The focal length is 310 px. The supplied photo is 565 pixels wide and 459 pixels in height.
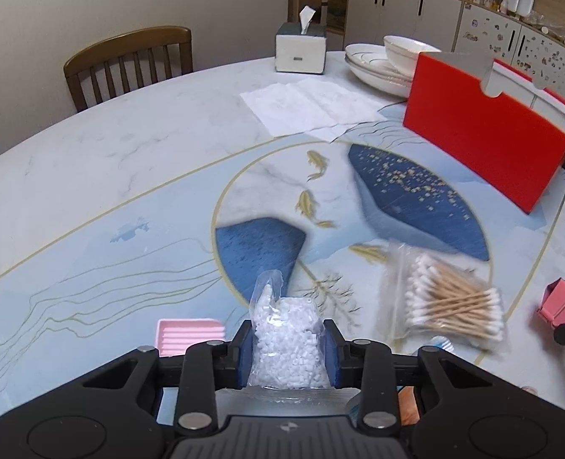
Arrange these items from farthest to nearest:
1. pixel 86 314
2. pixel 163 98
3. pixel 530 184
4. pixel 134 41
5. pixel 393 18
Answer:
pixel 393 18, pixel 134 41, pixel 163 98, pixel 530 184, pixel 86 314

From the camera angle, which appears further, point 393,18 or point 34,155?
point 393,18

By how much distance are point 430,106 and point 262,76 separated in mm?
289

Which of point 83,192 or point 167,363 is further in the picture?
point 83,192

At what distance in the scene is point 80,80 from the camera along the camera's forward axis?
0.82m

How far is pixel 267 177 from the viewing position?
29.8cm

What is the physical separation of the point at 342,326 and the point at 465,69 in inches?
18.01

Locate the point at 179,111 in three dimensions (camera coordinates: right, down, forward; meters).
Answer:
(-0.143, -0.166, 0.402)

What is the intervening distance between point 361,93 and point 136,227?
390mm

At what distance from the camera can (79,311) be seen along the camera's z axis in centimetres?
19.3

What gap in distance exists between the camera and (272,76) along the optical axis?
49.6cm

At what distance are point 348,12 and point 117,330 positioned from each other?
110.49 inches

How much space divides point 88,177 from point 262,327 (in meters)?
0.28

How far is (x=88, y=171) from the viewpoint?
31.2cm

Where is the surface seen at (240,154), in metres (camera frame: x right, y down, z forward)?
(-0.044, -0.079, 0.325)

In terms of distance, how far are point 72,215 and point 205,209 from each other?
14.1 cm

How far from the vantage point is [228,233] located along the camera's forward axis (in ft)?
0.81

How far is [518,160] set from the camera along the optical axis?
0.881ft

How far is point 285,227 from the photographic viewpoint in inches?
9.96

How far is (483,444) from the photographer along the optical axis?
41mm

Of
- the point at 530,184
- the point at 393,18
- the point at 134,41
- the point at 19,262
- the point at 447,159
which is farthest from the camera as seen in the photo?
the point at 393,18

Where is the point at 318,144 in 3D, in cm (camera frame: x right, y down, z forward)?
(4.0, -9.6, 34.3)

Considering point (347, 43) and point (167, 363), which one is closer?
point (167, 363)
